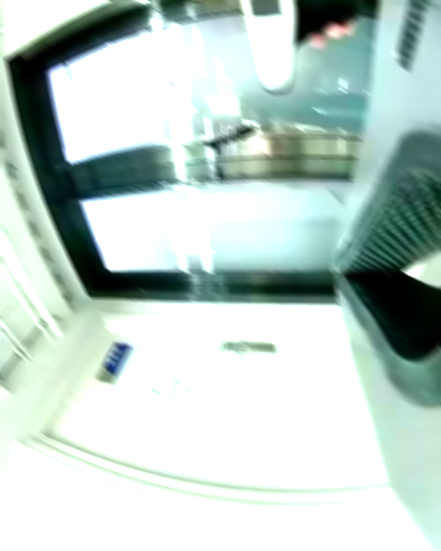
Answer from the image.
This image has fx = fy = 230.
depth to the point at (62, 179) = 137 cm
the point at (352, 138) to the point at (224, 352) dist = 139 cm
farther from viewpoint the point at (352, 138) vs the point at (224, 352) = The point at (224, 352)
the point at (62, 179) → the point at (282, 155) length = 145 cm
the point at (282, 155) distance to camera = 112 cm
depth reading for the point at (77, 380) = 123 cm
